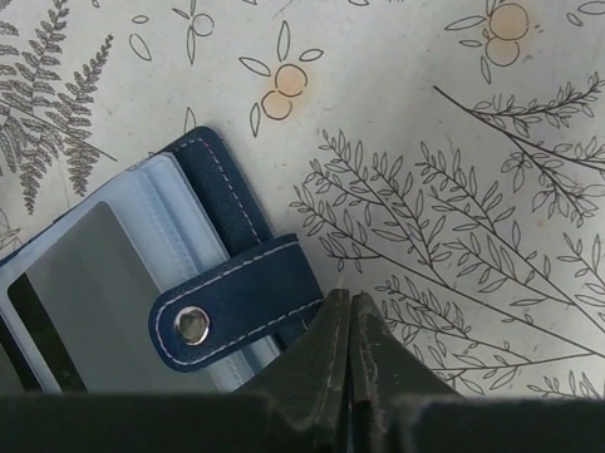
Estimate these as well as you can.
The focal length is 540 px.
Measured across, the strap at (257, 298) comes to 2.0 centimetres.
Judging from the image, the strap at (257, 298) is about 4.3 centimetres long.
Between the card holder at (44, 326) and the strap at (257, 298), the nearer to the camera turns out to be the strap.
